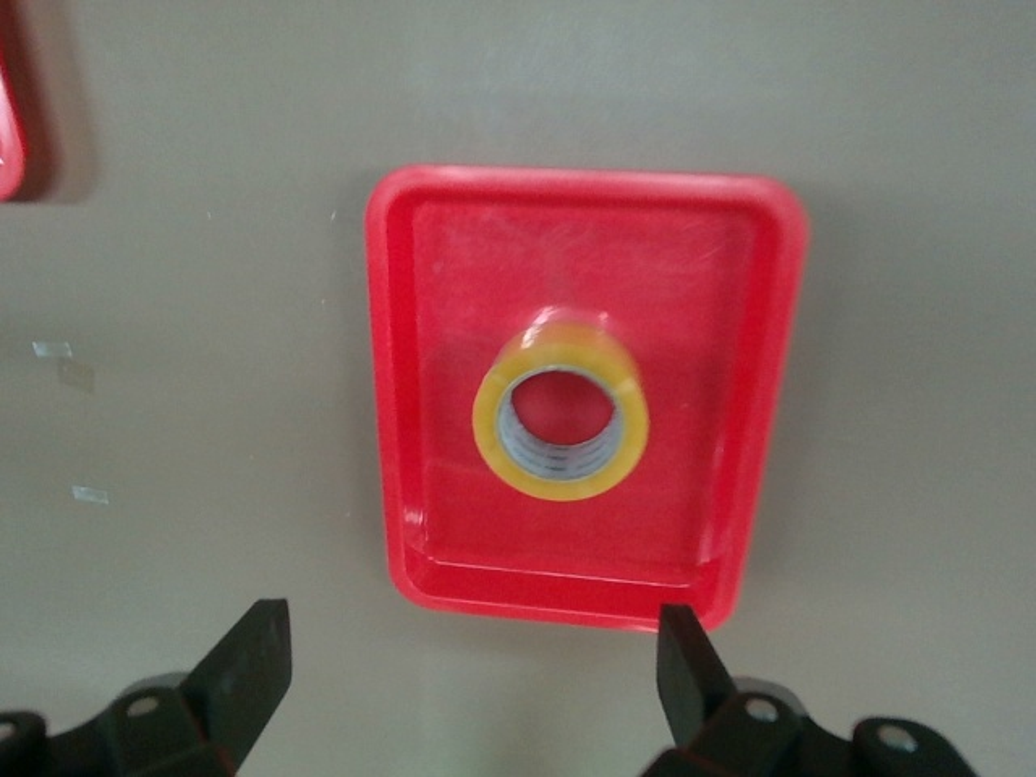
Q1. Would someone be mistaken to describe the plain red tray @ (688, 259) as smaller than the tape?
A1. Yes

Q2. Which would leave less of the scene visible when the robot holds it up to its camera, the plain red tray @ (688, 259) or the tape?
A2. The plain red tray

